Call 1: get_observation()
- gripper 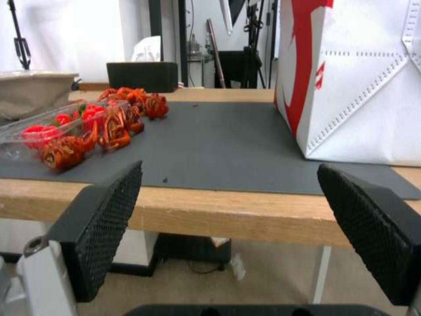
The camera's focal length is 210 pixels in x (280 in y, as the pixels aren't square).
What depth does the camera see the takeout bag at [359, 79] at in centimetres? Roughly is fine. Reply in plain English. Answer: The takeout bag at [359, 79] sits 23 centimetres from the camera.
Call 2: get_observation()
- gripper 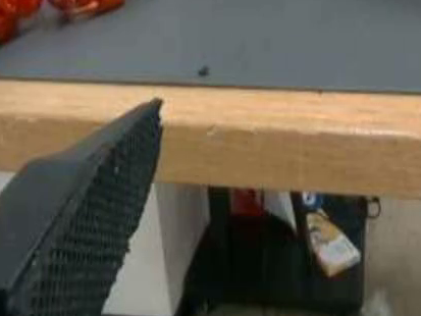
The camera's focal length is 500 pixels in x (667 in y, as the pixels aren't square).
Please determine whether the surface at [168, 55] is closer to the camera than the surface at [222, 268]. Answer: yes
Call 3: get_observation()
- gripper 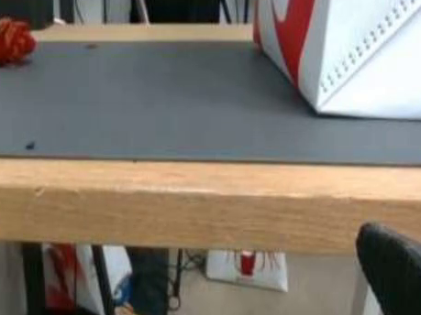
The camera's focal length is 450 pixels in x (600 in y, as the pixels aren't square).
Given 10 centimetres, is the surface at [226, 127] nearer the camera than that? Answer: no
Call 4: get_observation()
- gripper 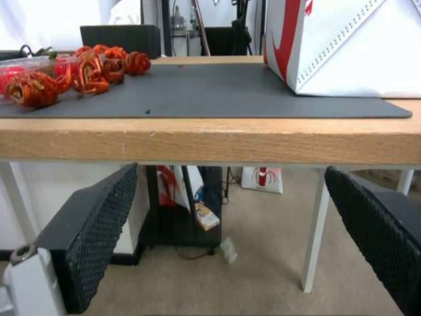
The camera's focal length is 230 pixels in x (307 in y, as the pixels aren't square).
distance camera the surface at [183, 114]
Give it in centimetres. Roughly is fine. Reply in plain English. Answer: From the viewpoint of this photo, the surface at [183, 114] is 22 centimetres away.
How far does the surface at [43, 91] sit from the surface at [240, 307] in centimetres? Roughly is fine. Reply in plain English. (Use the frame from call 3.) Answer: Measured point to point, the surface at [240, 307] and the surface at [43, 91] are 125 centimetres apart.
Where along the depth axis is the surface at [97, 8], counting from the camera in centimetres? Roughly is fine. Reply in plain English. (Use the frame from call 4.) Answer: The scene depth at the surface at [97, 8] is 77 centimetres.
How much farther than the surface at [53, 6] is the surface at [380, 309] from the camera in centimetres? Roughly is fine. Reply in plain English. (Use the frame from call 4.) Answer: The surface at [380, 309] sits deeper in the scene than the surface at [53, 6], by 14 centimetres.
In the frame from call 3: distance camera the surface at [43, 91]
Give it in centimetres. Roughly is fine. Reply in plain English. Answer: Looking through the camera, the surface at [43, 91] is about 33 centimetres away.
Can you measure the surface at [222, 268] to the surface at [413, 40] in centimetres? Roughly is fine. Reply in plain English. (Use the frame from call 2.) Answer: The direct distance between the surface at [222, 268] and the surface at [413, 40] works out to 106 centimetres.
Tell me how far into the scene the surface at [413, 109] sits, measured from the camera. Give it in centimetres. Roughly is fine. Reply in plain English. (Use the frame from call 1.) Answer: The distance between the lens and the surface at [413, 109] is 23 centimetres.
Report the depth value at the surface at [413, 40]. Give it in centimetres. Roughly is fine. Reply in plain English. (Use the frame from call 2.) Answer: The camera sees the surface at [413, 40] at a depth of 24 centimetres.
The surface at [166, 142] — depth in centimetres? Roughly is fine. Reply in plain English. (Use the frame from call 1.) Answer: The surface at [166, 142] appears at a camera distance of 33 centimetres.
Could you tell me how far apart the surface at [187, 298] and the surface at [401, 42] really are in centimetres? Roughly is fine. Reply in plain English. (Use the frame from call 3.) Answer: The distance separating the surface at [187, 298] and the surface at [401, 42] is roughly 130 centimetres.
